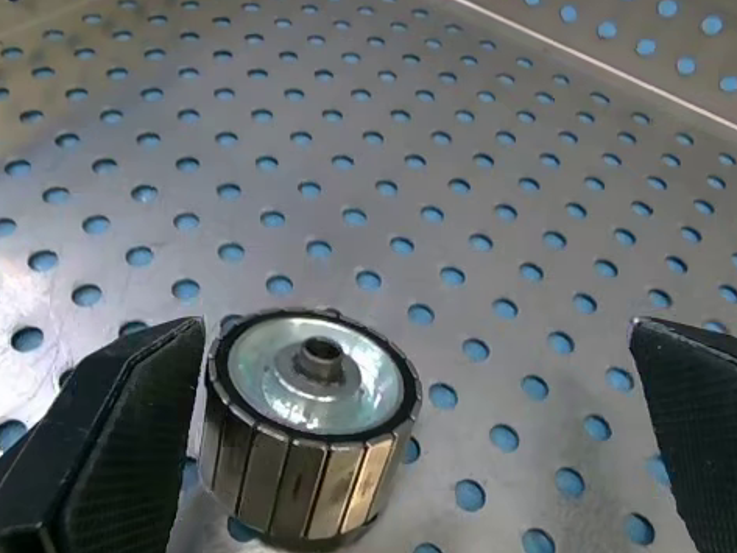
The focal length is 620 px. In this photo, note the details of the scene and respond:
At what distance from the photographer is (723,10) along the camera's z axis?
0.685 feet

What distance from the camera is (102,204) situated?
15.2 cm

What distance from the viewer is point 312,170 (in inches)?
6.82

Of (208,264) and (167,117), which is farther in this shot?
(167,117)

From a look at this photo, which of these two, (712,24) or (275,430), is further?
(712,24)

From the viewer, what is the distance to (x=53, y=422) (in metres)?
0.07

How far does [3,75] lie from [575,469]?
18.8 cm

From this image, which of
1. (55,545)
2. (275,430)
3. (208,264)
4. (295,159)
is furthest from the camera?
(295,159)

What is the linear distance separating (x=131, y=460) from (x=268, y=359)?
0.119 ft

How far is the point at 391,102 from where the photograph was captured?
0.20 metres

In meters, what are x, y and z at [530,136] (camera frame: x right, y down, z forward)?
(0.052, -0.046, 0.201)

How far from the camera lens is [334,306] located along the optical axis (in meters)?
0.15

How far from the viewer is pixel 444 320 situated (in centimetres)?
14.9

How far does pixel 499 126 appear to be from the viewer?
201mm

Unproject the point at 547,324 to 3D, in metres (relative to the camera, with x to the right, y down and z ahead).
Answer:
(0.044, 0.012, 0.153)

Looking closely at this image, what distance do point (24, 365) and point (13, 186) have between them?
54 millimetres

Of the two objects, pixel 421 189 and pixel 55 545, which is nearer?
pixel 55 545

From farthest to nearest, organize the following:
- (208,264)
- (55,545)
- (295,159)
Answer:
(295,159), (208,264), (55,545)

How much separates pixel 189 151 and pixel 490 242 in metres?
0.09

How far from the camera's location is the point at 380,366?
109 millimetres

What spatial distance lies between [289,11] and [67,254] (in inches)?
5.19

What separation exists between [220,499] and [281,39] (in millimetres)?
164

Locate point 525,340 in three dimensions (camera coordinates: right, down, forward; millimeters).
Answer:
(37, 15, 149)
